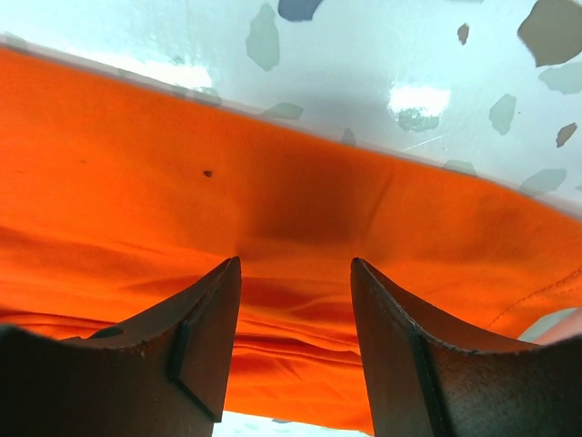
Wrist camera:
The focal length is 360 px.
> Along the approach axis only, how far from the fingertips to the cloth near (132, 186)?
around 13 mm
> The cloth is on the left or the right of the end effector?
left
